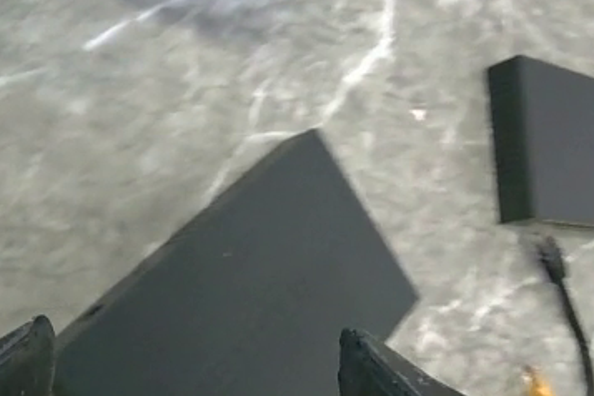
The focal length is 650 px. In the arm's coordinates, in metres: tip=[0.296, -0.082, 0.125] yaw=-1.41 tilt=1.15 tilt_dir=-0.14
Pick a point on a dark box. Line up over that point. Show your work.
Dark box: at (573, 133)
Where the gripper would land: (64, 352)
Offset right in the image: about 0.316 m
Offset up in the image: about 0.145 m
Image right, in the arm's axes = (cos(yaw), sin(yaw)) = (cos(-1.41), sin(-1.41)) = (0.160, -0.987)
Image up, in the arm's axes = (-sin(yaw), cos(yaw)) = (0.987, 0.160)
Move = offset right * image right + offset up * image up = 0.316 * (0.160, -0.987) + 0.145 * (0.987, 0.160) = (0.194, -0.289) m
Goal = tip + move = (0.296, -0.082) + (0.194, -0.289) = (0.490, -0.371) m
Length of the move = sqrt(0.194^2 + (-0.289)^2) = 0.348 m
Already lined up (within 0.02 m)? 0.348 >= 0.02, so no
